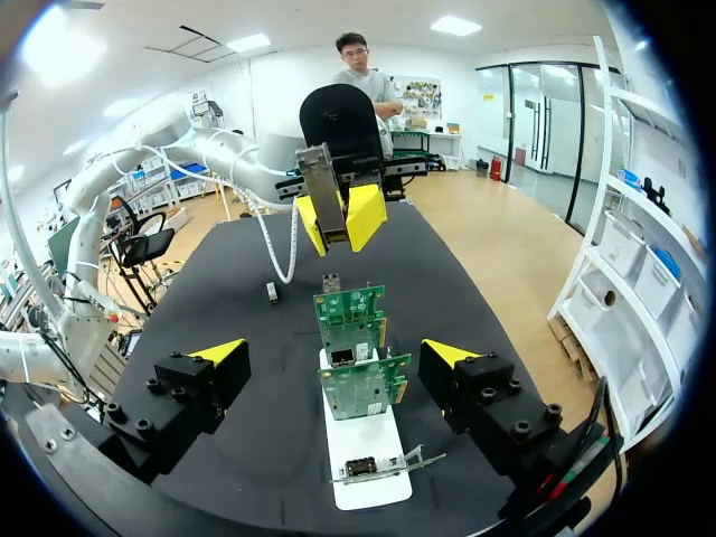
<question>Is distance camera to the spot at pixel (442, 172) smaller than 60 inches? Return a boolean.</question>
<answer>false</answer>
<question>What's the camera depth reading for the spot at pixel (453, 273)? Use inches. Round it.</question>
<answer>Depth: 17 inches.</answer>
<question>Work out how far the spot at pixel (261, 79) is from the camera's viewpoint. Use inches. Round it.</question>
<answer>Roughly 110 inches.</answer>
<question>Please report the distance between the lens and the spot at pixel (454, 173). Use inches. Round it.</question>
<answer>Somewhere near 146 inches.</answer>
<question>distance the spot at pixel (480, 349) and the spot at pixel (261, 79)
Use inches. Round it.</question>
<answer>It comes to 167 inches.</answer>
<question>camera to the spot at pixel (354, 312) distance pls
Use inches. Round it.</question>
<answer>Its depth is about 9 inches.</answer>
